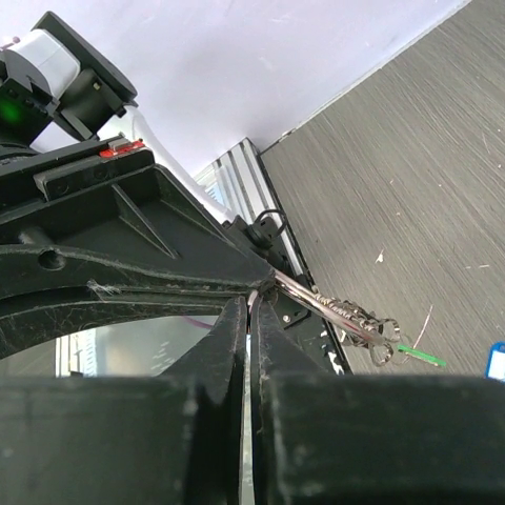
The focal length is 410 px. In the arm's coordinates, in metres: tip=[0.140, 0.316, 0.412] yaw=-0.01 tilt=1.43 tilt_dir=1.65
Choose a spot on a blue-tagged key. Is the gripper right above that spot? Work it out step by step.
Blue-tagged key: pixel (500, 360)
Going straight down, the gripper lands at: (447, 433)
Error right in the picture ≈ 0.069 m
Error up in the picture ≈ 0.067 m
Picture right, in the arm's axes = (cos(yaw), sin(yaw)) = (cos(-0.01), sin(-0.01)) = (1.000, -0.010)
Picture up, in the arm's axes = (-sin(yaw), cos(yaw)) = (0.010, 1.000)
Move = error right × picture right + error up × picture up = 0.069 × (1.000, -0.010) + 0.067 × (0.010, 1.000) = (0.070, 0.066) m
Goal = tip + move = (0.140, 0.316) + (0.070, 0.066) = (0.210, 0.382) m
Length of the move = √(0.070² + 0.066²) = 0.096 m
Lined up (within 0.02 m)? 0.096 ≥ 0.02, so no
